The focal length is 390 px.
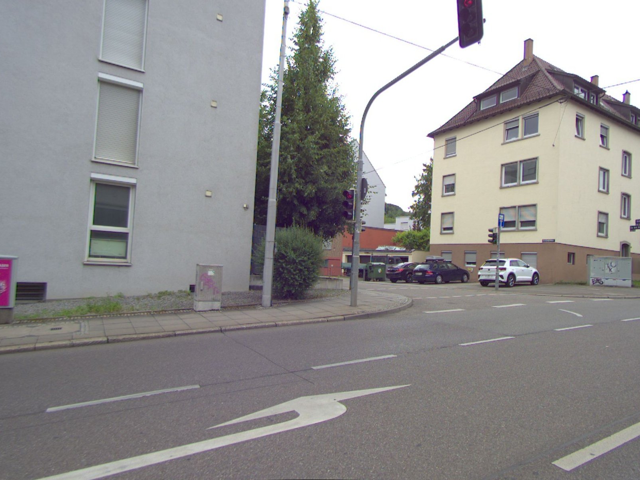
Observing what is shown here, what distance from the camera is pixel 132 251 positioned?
1132 centimetres

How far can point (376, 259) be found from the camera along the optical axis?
31.3m

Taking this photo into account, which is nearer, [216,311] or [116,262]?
[216,311]

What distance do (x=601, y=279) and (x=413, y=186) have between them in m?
32.4

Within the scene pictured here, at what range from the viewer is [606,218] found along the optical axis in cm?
2751

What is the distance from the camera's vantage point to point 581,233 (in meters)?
25.7

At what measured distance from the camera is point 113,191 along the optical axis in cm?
1128

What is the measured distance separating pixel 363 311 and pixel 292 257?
2.58 m

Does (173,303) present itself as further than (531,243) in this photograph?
No

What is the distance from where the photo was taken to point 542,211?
24564 mm

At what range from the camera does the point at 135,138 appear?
11477 mm

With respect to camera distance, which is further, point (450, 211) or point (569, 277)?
point (450, 211)

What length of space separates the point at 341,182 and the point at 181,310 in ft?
23.8

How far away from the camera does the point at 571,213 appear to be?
2501 cm

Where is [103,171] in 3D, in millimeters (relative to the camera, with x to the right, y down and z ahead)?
(-6044, -1840, 10945)

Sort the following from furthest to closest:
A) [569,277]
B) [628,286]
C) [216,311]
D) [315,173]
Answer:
[569,277] → [628,286] → [315,173] → [216,311]

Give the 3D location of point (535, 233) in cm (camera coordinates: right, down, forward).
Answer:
(1348, -37, 2484)

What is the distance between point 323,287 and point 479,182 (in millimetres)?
19322

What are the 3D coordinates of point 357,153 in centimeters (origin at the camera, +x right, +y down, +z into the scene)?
(104, -231, 1099)

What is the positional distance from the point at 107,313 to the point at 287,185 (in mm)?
6920

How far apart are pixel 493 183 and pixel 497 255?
738 cm

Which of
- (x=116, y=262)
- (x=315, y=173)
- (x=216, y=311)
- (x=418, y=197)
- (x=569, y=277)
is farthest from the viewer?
(x=418, y=197)

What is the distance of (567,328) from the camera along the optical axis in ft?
26.8
